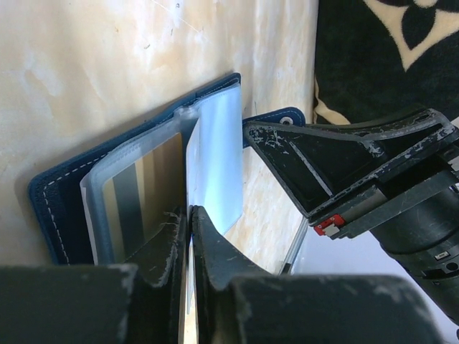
Prompt: Where in the image do you see a sleeve, and how far from the camera (in centimetres)?
Response: (216, 161), 18.5 cm

